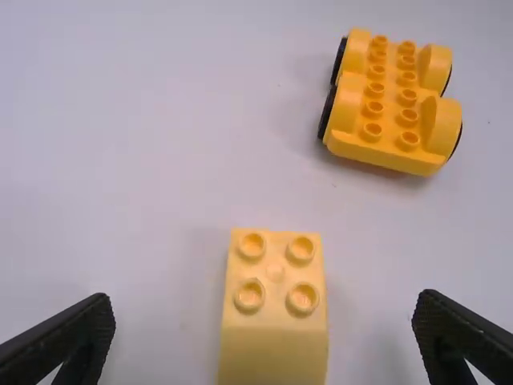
How much distance separates the camera from the four-studded yellow block at pixel (275, 310)? Round it.
Answer:
9 cm
